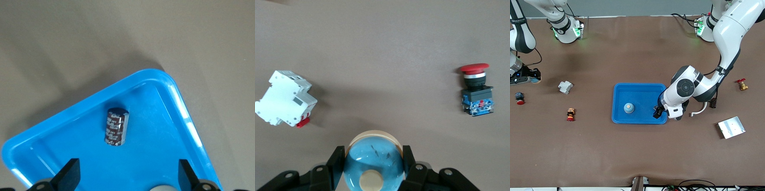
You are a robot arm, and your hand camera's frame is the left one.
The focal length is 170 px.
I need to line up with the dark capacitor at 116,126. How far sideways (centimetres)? 2.1 left
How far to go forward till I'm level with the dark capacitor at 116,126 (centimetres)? 5.7
